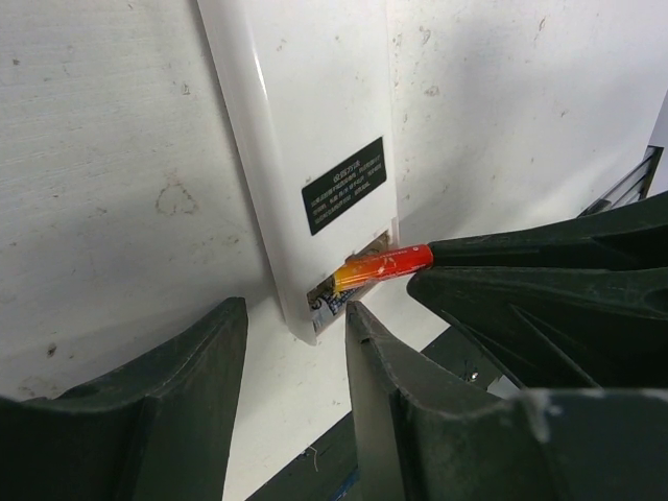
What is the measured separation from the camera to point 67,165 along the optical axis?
9.7 cm

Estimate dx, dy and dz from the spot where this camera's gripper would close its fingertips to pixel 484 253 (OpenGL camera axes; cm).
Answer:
(7.1, 1.8, -2.9)

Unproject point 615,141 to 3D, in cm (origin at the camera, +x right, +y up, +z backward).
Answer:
(27.4, 10.6, -45.4)

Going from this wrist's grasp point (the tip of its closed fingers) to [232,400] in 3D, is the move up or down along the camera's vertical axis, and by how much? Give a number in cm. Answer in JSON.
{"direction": "down", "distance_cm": 2.3}

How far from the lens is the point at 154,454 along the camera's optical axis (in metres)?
0.06

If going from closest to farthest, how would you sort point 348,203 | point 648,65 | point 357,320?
1. point 357,320
2. point 348,203
3. point 648,65

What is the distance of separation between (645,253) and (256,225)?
0.13 m

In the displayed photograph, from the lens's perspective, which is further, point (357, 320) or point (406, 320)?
point (406, 320)

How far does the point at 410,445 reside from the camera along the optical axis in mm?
53

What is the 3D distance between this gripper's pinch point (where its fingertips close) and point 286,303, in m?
0.008

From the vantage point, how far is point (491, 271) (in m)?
0.16

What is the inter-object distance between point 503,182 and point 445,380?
8.98 inches

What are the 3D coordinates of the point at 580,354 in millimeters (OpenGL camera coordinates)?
(84, -36, -158)

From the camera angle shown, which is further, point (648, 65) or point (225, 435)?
point (648, 65)

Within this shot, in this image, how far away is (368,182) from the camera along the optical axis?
5.93 inches

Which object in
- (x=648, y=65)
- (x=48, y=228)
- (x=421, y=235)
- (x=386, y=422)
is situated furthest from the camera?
(x=648, y=65)

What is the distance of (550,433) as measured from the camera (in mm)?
32

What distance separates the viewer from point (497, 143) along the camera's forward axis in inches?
10.15

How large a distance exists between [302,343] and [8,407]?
15.2 cm

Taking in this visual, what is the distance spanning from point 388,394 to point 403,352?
2.6cm

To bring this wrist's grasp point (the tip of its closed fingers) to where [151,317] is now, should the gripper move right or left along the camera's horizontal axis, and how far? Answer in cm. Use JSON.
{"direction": "left", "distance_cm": 3.9}

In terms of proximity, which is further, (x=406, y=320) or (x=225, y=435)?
(x=406, y=320)

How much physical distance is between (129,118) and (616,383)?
170 millimetres

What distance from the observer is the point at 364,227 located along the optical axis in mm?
159

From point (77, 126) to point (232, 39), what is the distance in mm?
40

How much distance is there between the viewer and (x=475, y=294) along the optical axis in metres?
0.16

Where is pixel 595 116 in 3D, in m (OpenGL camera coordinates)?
(0.212, 0.109, -0.376)
